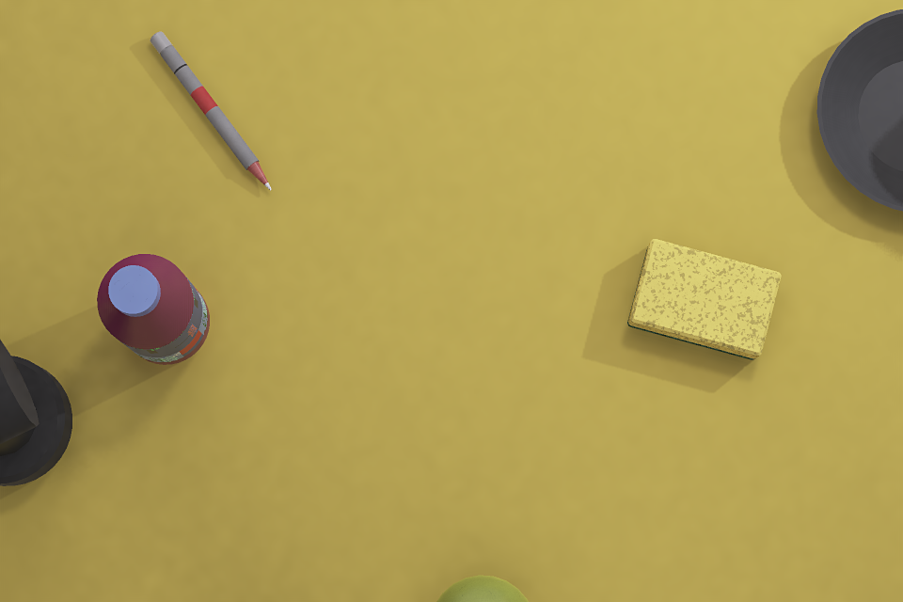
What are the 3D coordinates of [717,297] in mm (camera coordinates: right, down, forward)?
(177, -2, 1337)

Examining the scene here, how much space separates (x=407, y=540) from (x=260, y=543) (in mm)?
99

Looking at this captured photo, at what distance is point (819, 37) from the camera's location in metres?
1.391

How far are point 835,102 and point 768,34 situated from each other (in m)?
0.069

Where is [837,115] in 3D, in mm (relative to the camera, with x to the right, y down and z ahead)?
(264, -127, 1369)

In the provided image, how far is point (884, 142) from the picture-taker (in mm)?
1376

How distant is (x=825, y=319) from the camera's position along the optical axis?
1.362 metres

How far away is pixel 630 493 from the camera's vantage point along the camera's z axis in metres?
1.345

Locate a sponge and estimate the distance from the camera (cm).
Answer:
[704,299], 133.7 cm

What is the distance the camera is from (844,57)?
137.0 centimetres

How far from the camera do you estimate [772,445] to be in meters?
1.350

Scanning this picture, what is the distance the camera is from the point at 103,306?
125.5 cm

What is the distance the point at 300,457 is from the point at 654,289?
10.35 inches

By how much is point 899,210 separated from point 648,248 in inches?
6.76

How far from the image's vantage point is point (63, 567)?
4.392 feet
